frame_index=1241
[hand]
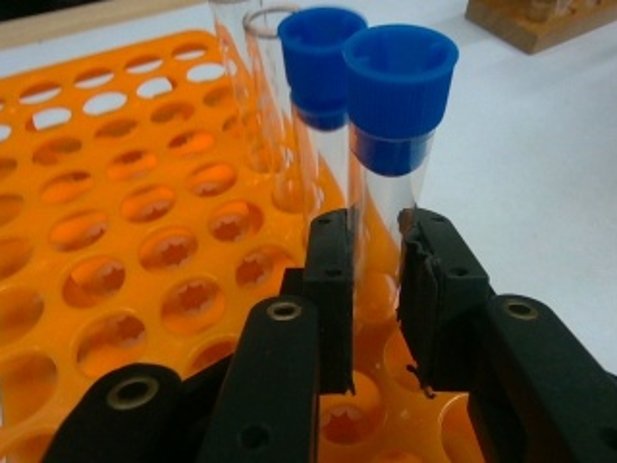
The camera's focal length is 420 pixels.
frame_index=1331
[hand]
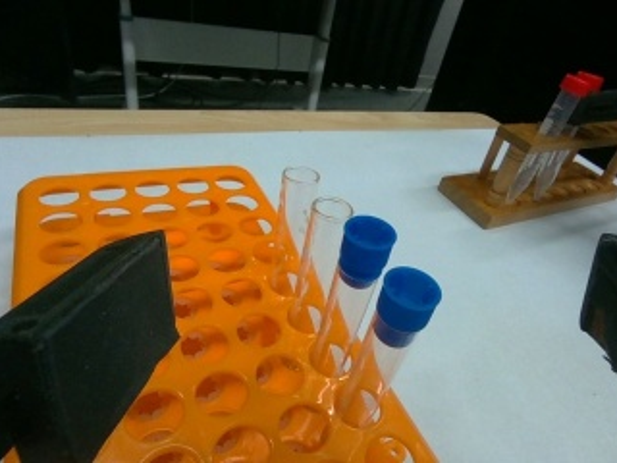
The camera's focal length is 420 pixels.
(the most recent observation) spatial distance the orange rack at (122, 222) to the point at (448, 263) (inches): 8.9
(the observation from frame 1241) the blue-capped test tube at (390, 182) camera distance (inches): 2.6
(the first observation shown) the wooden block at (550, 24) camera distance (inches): 11.1
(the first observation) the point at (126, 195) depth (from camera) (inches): 5.8
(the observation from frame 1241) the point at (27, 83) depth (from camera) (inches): 7.6
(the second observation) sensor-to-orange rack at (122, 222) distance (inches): 8.6
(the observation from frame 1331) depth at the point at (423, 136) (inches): 20.2
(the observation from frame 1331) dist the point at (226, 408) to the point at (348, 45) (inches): 95.9
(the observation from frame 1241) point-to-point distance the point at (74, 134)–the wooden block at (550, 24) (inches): 12.0
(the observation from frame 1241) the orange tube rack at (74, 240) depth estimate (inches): 5.5
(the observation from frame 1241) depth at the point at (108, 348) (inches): 4.6
